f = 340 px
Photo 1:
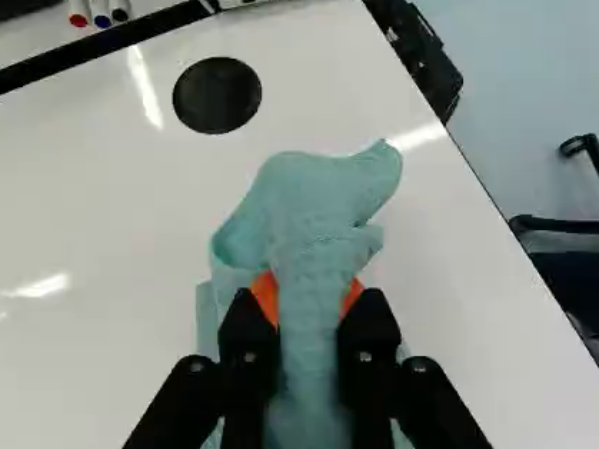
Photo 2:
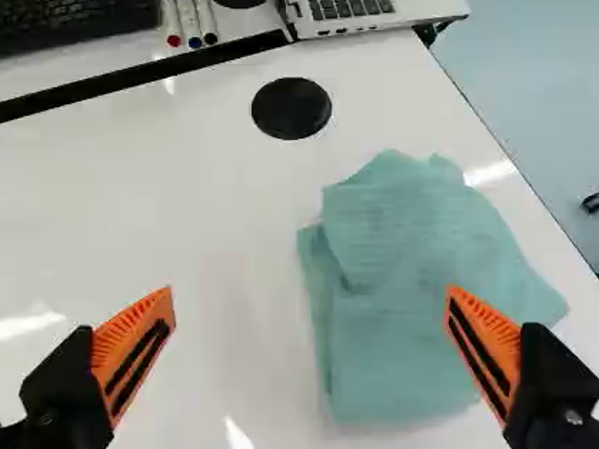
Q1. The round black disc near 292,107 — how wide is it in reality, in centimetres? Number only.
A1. 8.9

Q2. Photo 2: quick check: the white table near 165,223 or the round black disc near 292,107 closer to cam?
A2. white table

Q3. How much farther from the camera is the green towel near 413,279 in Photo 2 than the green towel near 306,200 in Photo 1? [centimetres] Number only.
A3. 10.3

